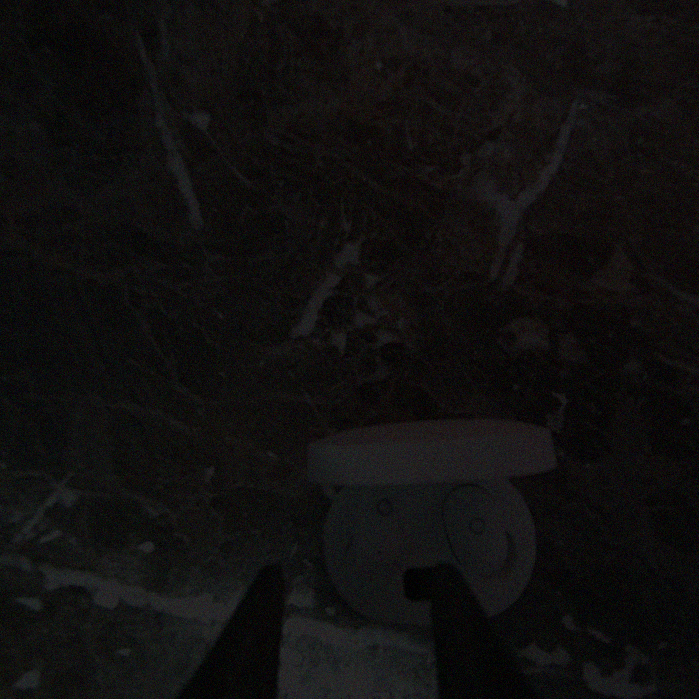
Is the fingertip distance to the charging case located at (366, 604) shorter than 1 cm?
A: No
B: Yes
A
